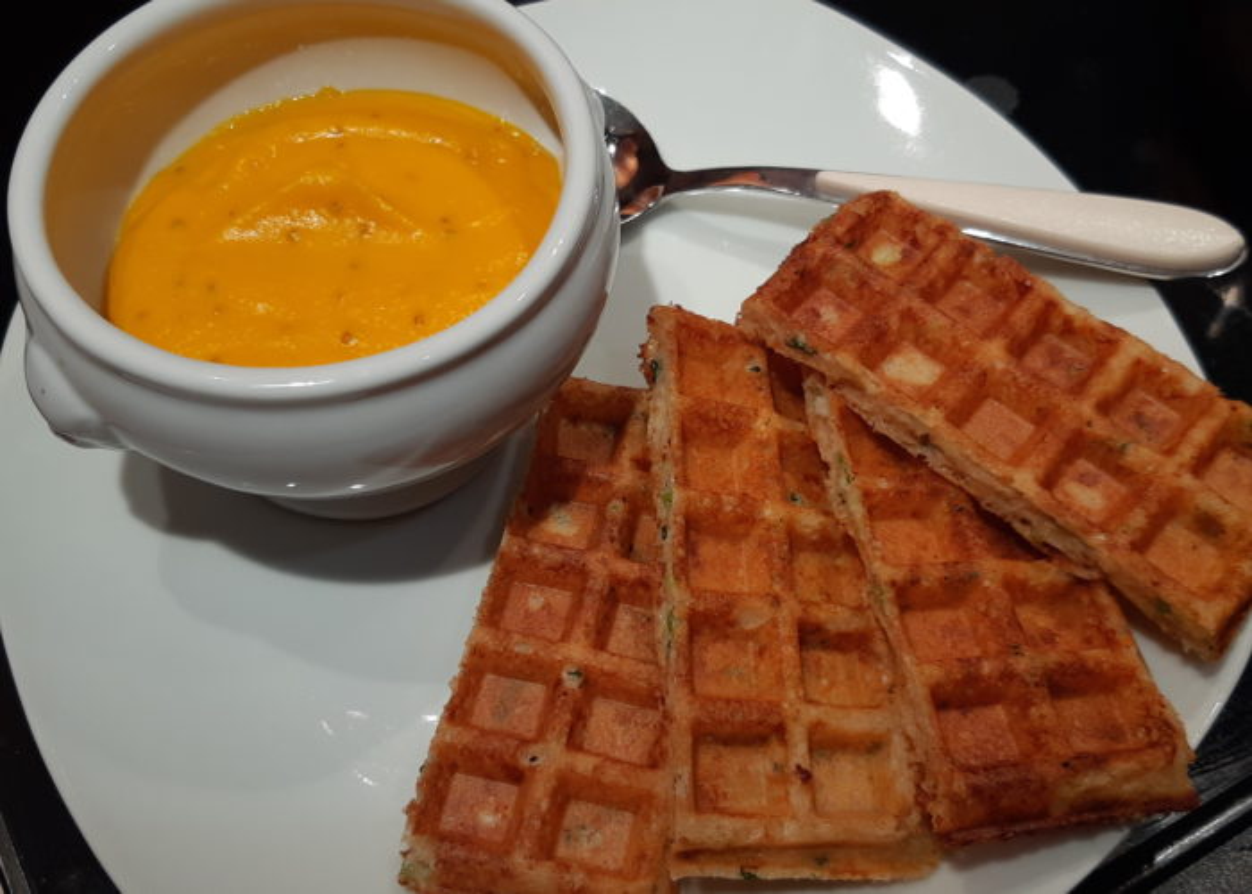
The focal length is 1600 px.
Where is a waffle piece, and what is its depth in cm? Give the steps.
Location: (768, 630)
Edge pixels: (698, 319), (821, 877)
Size in pixels = sqrt((821 - 698)^2 + (877 - 319)^2) = 571 px
Real size: about 11.9 cm
Depth = focal length * real size / size in pixels = 1600 * 11.9 / 571 = 33.3 cm
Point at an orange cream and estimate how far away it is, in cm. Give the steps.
Location: (331, 229)
Edge pixels: (109, 283), (557, 172)
Size in pixels = sqrt((557 - 109)^2 + (283 - 172)^2) = 462 px
Real size: about 9.0 cm
Depth = focal length * real size / size in pixels = 1600 * 9.0 / 462 = 31.2 cm
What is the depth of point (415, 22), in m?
0.331
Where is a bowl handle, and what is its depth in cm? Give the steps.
Location: (63, 401)
Edge pixels: (27, 331), (99, 446)
Size in pixels = sqrt((99 - 27)^2 + (446 - 331)^2) = 136 px
Real size: about 2.5 cm
Depth = focal length * real size / size in pixels = 1600 * 2.5 / 136 = 29.4 cm
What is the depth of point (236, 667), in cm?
33.0
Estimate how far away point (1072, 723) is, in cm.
32.3
